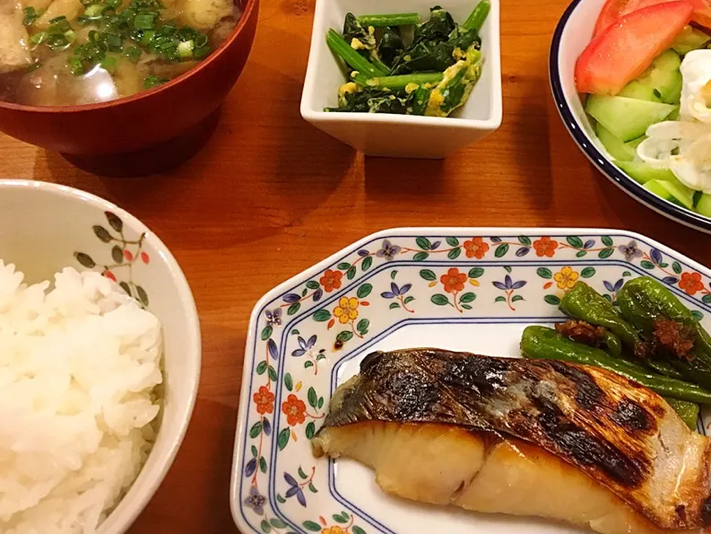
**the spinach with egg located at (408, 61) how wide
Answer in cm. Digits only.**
5.5

